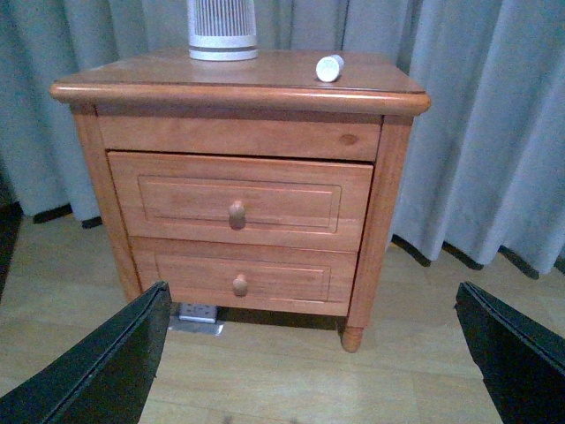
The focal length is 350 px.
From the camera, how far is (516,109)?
718mm

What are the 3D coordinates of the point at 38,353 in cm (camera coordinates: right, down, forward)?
(-47.6, 26.8, 67.8)

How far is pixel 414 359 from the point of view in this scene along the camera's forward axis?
0.682 m

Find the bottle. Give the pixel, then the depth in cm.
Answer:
(328, 68), 43.9 cm

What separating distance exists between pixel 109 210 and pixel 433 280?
29.04 inches

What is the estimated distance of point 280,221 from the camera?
0.529 metres

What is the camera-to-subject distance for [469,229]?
878mm

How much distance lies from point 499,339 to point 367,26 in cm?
74.9

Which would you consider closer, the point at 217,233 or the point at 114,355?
the point at 114,355

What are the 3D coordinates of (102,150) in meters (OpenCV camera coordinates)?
(-0.257, -0.094, 0.499)

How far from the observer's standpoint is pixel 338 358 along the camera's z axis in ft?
2.253

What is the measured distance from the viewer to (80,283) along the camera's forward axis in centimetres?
83.8

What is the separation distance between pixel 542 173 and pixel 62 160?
1172 mm

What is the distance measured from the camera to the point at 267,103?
1.407 feet

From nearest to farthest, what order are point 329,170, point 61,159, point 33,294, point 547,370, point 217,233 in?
point 547,370
point 329,170
point 217,233
point 33,294
point 61,159

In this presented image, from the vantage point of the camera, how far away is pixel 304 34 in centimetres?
72.4

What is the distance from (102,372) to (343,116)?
41.7cm

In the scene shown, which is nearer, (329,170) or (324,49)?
(329,170)
